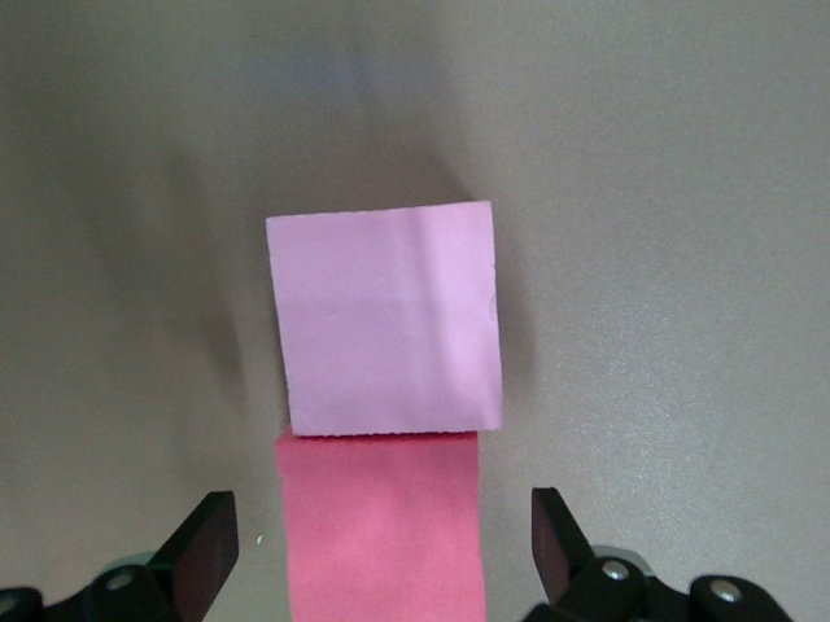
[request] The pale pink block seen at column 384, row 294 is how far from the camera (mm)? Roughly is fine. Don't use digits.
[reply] one hundred thirty-three millimetres
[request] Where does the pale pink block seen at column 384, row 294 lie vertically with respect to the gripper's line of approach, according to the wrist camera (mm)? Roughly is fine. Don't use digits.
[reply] sixty-eight millimetres up
